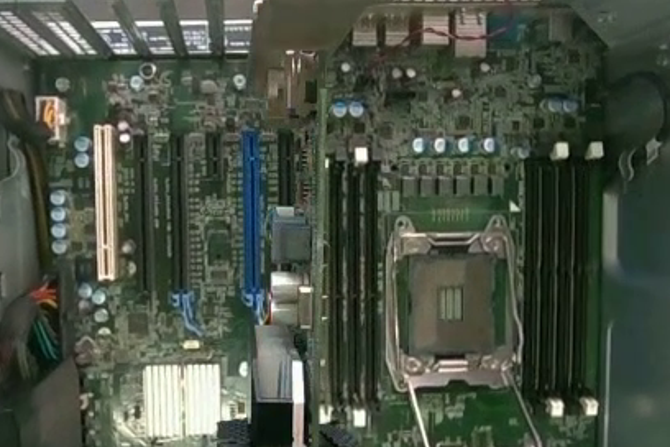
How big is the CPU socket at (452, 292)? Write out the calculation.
Actual size ≈ 8.5 cm
Endpoints: (450, 232), (455, 378)
Size in the image = √((455 - 450)² + (378 - 232)²) = 146 px
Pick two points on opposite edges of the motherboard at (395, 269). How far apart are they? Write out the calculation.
Actual size ≈ 30.6 cm
Endpoints: (72, 274), (597, 266)
Size in the image = √((597 - 72)² + (274 - 266)²) = 525 px
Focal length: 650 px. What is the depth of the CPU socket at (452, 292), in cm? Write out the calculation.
Depth = focal length · actual size / size in the image = 650 · 8.5 / 146 = 37.8 cm
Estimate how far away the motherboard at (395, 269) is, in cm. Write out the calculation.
Depth = focal length · actual size / size in the image = 650 · 30.6 / 525 = 37.9 cm
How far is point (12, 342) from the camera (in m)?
0.30
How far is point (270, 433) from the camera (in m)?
0.13
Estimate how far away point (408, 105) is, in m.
0.37
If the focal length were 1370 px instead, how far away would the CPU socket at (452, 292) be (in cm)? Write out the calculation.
Depth = focal length · actual size / size in the image = 1370 · 8.5 / 146 = 79.8 cm
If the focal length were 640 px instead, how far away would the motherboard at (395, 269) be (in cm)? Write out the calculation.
Depth = focal length · actual size / size in the image = 640 · 30.6 / 525 = 37.3 cm
